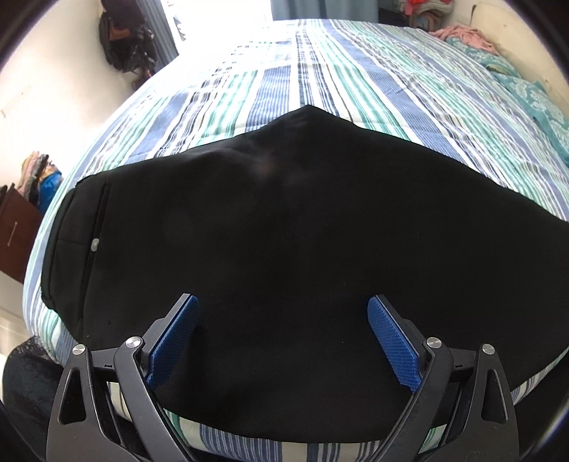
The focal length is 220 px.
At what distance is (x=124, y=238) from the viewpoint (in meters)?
0.142

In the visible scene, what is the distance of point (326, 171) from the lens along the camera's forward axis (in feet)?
0.556

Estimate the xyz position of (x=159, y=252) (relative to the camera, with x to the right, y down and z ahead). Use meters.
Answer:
(-0.088, 0.012, 0.141)

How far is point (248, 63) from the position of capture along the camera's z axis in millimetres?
413

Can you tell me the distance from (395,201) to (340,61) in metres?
0.428

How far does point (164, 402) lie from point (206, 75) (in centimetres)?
59.3

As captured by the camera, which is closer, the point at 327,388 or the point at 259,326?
the point at 327,388

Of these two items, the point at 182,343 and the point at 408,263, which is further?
the point at 408,263

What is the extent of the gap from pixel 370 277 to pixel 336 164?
0.095 metres

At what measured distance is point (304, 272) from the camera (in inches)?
5.25

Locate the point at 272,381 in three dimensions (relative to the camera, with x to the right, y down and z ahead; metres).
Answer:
(-0.006, 0.079, 0.101)

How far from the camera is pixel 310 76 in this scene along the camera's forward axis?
0.320m

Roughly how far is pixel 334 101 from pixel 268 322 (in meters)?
0.289

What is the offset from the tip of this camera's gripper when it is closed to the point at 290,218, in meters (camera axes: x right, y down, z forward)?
(0.006, -0.047, 0.022)

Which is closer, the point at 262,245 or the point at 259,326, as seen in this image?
the point at 259,326

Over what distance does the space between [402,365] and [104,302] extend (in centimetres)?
19.5

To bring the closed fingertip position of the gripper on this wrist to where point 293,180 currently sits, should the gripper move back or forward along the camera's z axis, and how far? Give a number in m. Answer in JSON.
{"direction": "forward", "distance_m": 0.037}

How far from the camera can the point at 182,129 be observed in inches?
11.15

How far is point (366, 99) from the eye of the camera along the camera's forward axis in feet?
0.861

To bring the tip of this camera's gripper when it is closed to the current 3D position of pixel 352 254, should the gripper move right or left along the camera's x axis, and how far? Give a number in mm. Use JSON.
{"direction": "right", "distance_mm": 45}

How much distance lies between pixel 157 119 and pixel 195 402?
432 millimetres

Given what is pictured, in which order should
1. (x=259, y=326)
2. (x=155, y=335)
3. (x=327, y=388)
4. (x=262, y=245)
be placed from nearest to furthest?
(x=155, y=335) → (x=327, y=388) → (x=259, y=326) → (x=262, y=245)

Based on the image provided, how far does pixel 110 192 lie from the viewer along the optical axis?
0.154 metres

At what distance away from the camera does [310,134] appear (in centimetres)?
16.8

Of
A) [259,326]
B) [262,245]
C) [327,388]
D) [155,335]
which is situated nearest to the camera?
[155,335]

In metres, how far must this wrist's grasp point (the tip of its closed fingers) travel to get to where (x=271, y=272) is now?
0.014

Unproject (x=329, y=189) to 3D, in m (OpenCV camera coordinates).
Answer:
(0.036, -0.035, 0.161)
